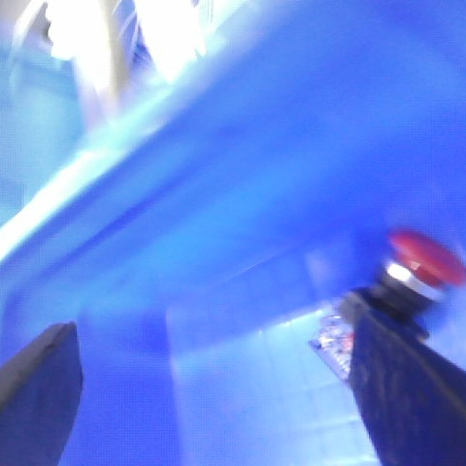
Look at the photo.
| lateral correction for the red-capped button near [436, 266] | Right by 10 centimeters. |
| TCP to the red-capped button near [436, 266] along tool axis | 10 centimeters. |
